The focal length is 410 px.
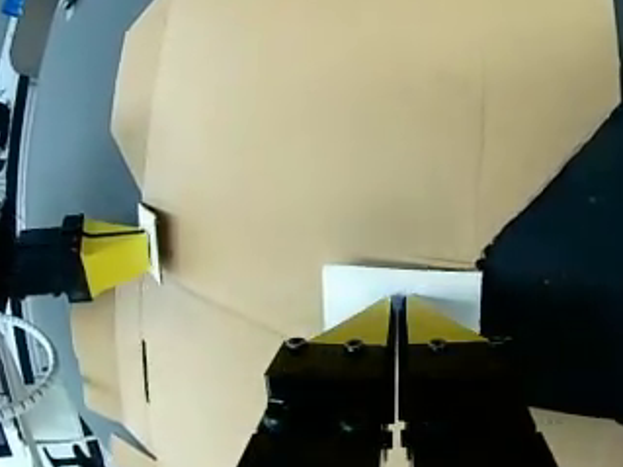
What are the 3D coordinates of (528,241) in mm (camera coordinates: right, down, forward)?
(54, 3, 94)

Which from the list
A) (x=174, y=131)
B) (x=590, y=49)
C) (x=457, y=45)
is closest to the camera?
(x=590, y=49)

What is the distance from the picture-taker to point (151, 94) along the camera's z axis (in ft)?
0.718

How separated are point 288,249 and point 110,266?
10.1 cm

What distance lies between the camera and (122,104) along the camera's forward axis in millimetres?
231

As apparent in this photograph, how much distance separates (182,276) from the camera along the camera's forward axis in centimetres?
19.8

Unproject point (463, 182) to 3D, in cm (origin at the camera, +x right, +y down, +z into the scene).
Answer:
(4.0, -1.3, 10.2)

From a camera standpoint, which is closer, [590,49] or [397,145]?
[590,49]

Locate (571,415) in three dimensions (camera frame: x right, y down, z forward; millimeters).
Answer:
(64, 52, 86)

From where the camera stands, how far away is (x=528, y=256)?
94mm

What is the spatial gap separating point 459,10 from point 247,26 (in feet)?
0.328

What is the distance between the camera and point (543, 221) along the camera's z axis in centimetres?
9.1

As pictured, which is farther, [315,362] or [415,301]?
[415,301]

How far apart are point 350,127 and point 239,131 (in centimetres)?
5.7

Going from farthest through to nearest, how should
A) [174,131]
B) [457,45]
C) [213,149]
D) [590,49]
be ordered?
[174,131], [213,149], [457,45], [590,49]

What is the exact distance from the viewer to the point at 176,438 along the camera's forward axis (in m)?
0.225

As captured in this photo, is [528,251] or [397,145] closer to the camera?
[528,251]

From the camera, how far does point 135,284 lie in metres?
0.240

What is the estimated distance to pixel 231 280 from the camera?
6.76 inches

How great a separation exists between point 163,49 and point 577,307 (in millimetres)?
235

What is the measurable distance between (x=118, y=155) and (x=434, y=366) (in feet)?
0.826

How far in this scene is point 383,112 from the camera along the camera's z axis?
0.118m

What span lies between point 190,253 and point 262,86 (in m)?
0.085
